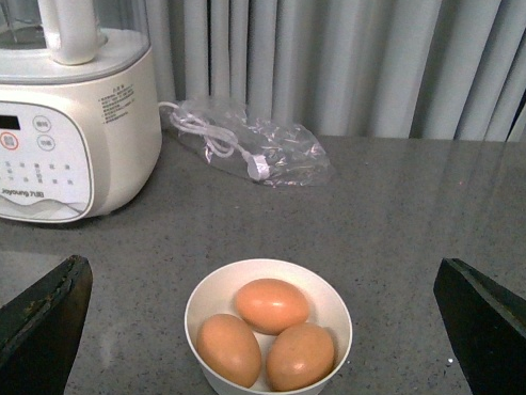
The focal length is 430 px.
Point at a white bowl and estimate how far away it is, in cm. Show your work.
Pixel: (210, 299)
Endpoints: (209, 274), (323, 388)
Span in the image = sqrt((323 - 209)**2 + (388 - 274)**2) = 161 px
Actual span ~ 11.7 cm
Depth = focal length * actual span / span in the image = 430 * 11.7 / 161 = 31.2 cm
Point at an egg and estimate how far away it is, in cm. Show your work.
Pixel: (271, 304)
Endpoints: (242, 318), (300, 291)
Span in the image = sqrt((300 - 242)**2 + (318 - 291)**2) = 64 px
Actual span ~ 5.0 cm
Depth = focal length * actual span / span in the image = 430 * 5.0 / 64 = 33.6 cm
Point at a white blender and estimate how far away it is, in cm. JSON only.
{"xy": [48, 115], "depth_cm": 37.4}
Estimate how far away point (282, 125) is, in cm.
57.0
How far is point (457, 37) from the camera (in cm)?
59.6
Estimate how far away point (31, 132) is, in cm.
38.5
